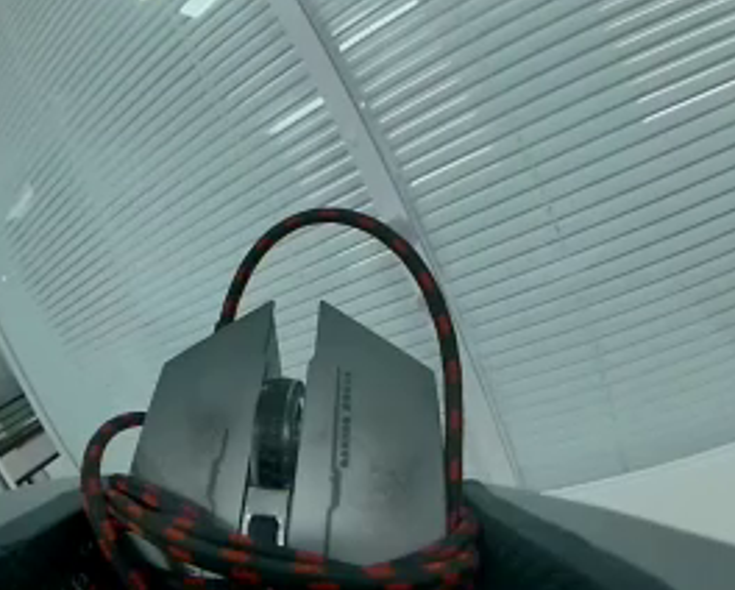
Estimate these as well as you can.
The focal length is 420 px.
Depth to the spot at pixel 455,107, please. Round it. Spell it out. Answer: fifty-four centimetres
Distance, the spot at pixel 455,107 to the spot at pixel 619,190? Round it. Spell it out. Answer: twenty-five centimetres
Given 20 centimetres, is the spot at pixel 647,185 nearer the camera than that? Answer: no
